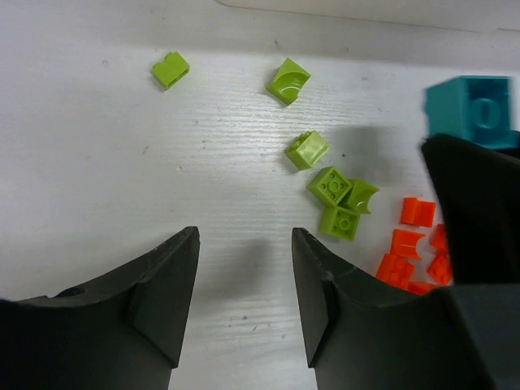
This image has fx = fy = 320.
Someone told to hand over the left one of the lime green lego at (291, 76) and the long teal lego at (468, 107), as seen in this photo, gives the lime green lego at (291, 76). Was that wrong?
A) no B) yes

A

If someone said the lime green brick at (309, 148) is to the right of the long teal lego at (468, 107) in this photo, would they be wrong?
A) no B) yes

B

